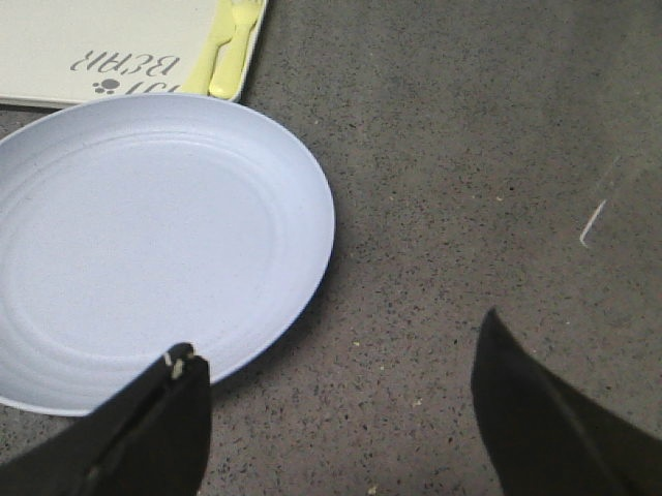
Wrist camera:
- required lateral move for the tray at column 104, row 47: left
- the yellow utensil at column 229, row 72 lateral side: left
- lateral move to align with the plate at column 146, row 249: 11 cm to the left
